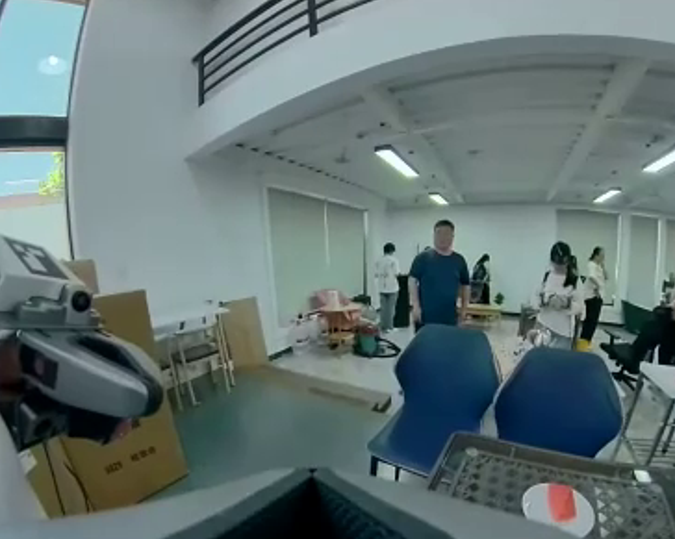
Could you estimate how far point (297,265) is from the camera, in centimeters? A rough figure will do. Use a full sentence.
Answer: Point (297,265) appears at a camera distance of 469 centimeters.
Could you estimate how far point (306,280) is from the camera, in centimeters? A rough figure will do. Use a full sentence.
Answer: Point (306,280) appears at a camera distance of 489 centimeters.
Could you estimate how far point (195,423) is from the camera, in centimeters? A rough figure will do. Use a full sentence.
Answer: Point (195,423) appears at a camera distance of 180 centimeters.
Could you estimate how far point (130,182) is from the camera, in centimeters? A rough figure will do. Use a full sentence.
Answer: Point (130,182) appears at a camera distance of 246 centimeters.
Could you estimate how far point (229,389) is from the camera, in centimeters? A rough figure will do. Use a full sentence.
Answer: Point (229,389) appears at a camera distance of 249 centimeters.
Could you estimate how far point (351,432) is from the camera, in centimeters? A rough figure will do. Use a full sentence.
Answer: Point (351,432) appears at a camera distance of 177 centimeters.
